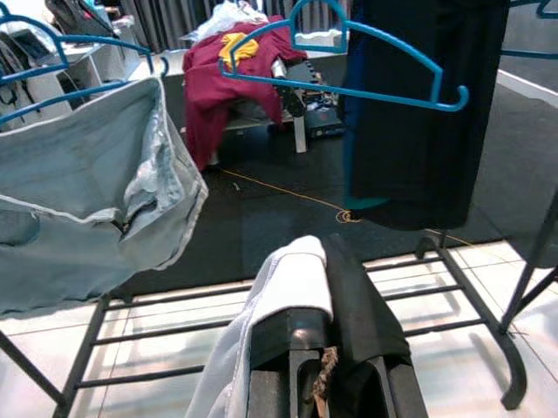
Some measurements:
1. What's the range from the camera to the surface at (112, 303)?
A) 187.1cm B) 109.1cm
B
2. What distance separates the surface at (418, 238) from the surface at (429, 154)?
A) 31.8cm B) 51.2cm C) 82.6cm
C
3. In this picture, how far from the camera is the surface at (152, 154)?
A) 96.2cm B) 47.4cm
B
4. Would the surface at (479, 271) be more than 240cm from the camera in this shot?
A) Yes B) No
B
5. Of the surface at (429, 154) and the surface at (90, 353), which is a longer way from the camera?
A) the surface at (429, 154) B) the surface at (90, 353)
B
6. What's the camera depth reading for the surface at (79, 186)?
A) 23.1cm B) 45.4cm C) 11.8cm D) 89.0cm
B
